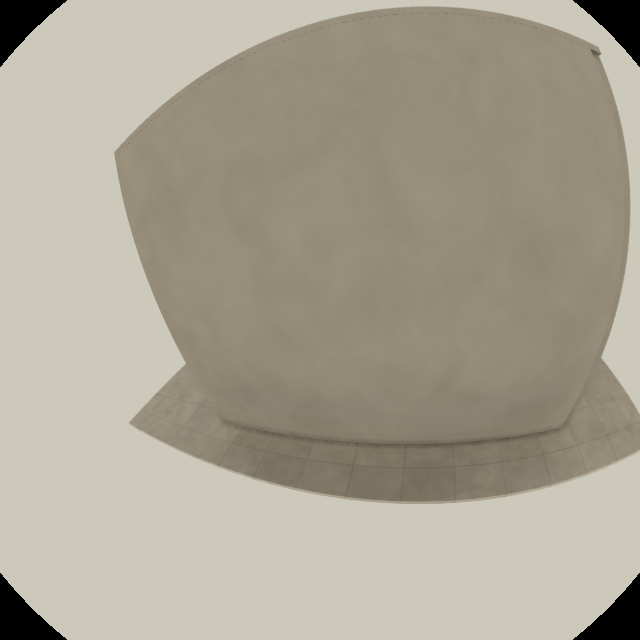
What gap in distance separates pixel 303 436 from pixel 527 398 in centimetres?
164.6

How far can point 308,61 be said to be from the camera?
0.616 metres

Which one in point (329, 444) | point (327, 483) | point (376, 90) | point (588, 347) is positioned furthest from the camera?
point (329, 444)

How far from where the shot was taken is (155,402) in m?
2.523

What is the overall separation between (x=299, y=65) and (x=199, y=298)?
1377 mm

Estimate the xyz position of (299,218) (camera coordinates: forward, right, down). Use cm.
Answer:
(99.9, -8.9, -43.9)

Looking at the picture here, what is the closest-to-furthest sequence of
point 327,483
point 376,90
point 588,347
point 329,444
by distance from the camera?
point 376,90 → point 588,347 → point 327,483 → point 329,444

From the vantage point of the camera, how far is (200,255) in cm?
123.7

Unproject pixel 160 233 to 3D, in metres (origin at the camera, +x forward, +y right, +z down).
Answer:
(1.241, -0.993, -0.539)

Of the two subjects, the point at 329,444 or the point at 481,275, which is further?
the point at 329,444

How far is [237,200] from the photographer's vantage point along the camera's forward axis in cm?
102.6

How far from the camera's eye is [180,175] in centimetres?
102.1

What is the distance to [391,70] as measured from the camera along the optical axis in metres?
0.571

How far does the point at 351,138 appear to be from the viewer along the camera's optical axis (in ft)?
2.537

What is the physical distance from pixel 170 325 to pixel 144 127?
1.424m

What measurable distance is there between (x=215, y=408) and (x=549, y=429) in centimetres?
281.0

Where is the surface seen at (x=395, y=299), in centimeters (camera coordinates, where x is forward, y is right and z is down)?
(105.9, 33.7, -9.1)

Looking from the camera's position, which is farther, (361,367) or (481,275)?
(361,367)

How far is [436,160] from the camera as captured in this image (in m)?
0.726

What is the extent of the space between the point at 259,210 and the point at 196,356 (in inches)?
48.12

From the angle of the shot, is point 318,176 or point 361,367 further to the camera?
point 361,367

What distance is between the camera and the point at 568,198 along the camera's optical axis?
56.8 centimetres

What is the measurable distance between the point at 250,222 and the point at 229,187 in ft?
0.694
